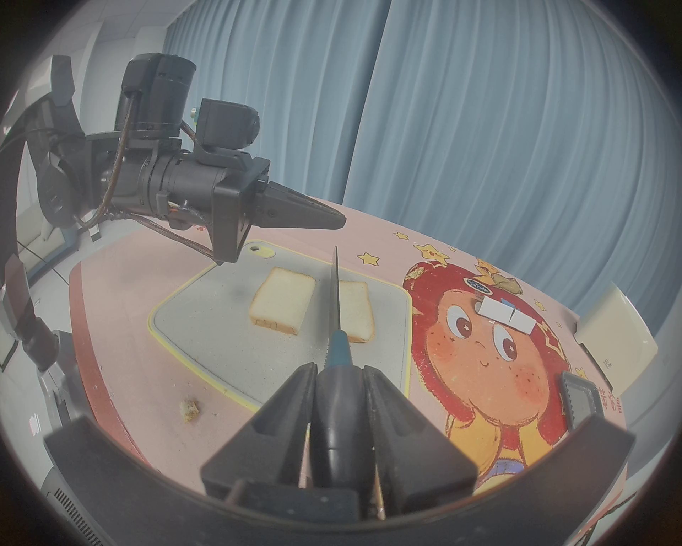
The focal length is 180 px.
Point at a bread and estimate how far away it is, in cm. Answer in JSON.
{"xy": [280, 302], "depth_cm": 17.7}
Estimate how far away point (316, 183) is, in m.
1.01
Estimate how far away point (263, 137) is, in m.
0.98
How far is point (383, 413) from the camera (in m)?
0.05
